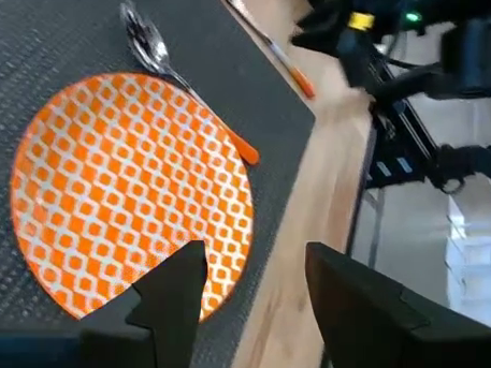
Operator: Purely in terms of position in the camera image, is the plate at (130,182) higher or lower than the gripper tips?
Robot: The plate at (130,182) is higher in the camera image.
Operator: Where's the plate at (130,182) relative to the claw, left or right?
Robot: Looks like left.
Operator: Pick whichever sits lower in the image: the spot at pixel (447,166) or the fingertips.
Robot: The fingertips are lower in the image.
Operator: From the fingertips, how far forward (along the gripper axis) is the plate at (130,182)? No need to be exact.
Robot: Around 7 in to go.
